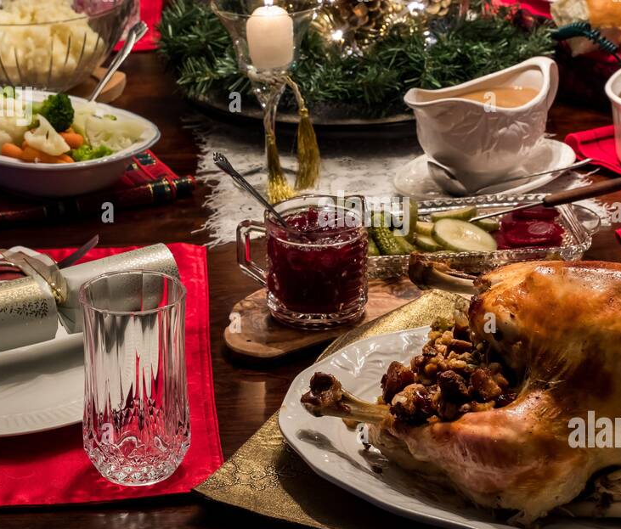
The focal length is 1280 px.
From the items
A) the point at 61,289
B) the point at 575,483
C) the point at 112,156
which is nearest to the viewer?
the point at 575,483

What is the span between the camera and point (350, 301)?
1221 millimetres

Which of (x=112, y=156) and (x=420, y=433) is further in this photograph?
(x=112, y=156)

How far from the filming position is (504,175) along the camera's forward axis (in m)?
1.54

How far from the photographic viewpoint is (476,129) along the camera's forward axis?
4.88 feet

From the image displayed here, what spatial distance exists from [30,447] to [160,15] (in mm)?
1225

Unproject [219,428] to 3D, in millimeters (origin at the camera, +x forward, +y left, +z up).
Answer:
(1073, 76, -137)

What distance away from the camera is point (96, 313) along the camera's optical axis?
3.16 ft

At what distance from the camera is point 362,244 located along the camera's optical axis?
3.98 ft

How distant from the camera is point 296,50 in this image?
5.34ft

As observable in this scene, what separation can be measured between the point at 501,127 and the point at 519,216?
7.0 inches

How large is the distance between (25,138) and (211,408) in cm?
56

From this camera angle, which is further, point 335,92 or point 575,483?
point 335,92

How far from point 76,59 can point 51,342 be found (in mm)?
711

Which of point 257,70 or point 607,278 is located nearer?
point 607,278

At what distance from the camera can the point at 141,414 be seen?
0.99 metres

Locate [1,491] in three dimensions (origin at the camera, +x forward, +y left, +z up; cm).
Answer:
(98, 24, -17)

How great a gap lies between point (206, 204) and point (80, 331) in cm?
40

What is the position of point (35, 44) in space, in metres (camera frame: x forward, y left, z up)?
(1.77, 0.38, 0.30)

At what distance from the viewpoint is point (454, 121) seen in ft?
4.88

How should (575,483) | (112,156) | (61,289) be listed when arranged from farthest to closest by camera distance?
(112,156) > (61,289) > (575,483)

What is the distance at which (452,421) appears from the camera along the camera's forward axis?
875 millimetres

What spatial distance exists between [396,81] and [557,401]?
91 cm
